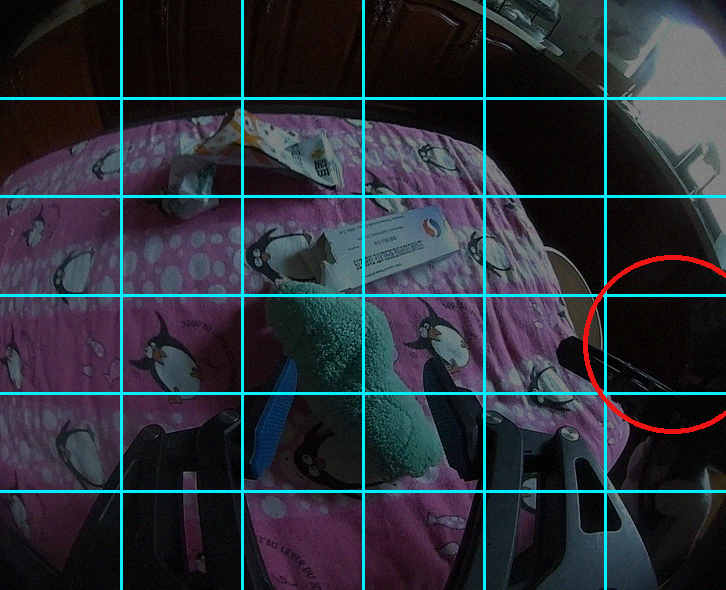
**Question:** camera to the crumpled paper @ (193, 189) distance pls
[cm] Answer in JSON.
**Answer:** {"value_cm": 16.7}

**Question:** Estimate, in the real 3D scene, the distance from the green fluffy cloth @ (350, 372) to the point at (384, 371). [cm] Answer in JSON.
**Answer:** {"value_cm": 1.8}

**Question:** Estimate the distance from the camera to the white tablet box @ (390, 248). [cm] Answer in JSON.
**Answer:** {"value_cm": 20.0}

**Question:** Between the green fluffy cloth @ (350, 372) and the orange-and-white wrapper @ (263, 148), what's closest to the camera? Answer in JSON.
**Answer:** {"value": "green fluffy cloth"}

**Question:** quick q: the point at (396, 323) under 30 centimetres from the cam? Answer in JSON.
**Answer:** {"value": true}

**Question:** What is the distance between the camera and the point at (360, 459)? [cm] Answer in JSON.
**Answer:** {"value_cm": 15.0}

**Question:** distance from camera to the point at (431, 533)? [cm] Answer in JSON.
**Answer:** {"value_cm": 11.3}

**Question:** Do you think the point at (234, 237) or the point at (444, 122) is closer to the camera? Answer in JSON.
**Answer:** {"value": "point at (234, 237)"}

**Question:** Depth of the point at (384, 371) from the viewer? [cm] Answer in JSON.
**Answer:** {"value_cm": 13.9}

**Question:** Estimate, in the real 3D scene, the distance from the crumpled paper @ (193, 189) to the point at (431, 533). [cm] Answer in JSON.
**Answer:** {"value_cm": 27.2}

